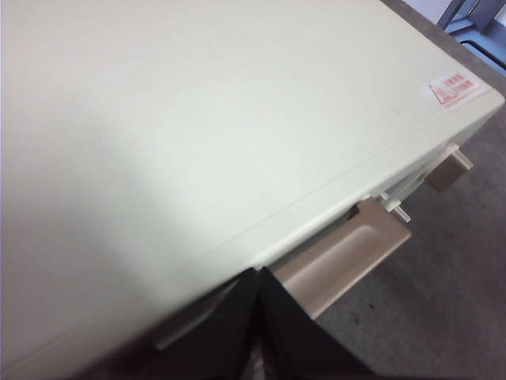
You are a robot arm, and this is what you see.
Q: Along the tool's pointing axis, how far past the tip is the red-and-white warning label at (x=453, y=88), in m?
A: 0.114
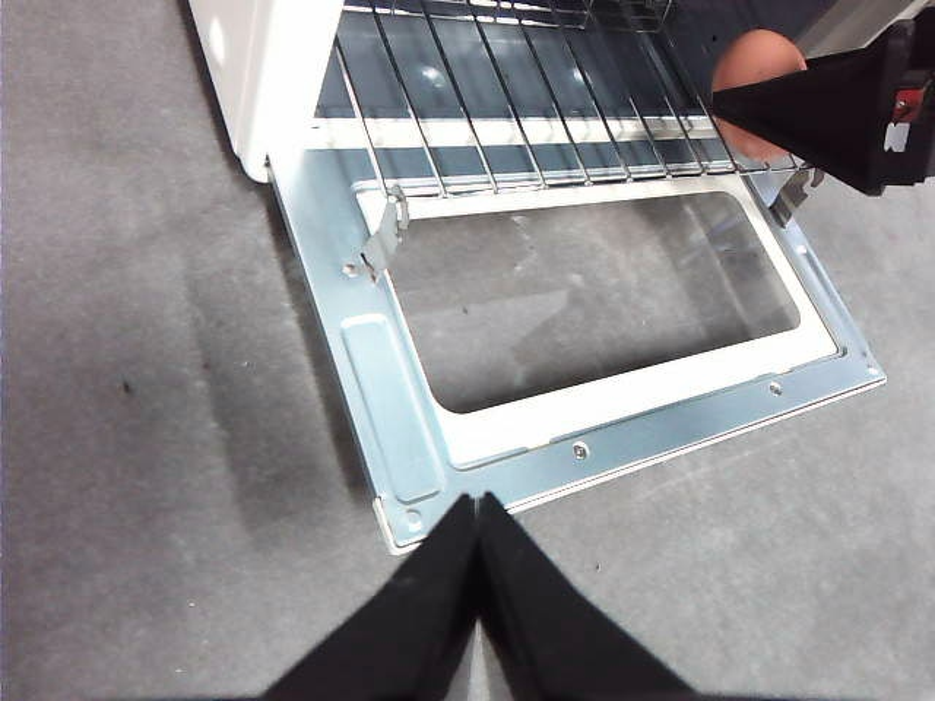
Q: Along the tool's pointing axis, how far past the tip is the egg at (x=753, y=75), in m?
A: 0.233
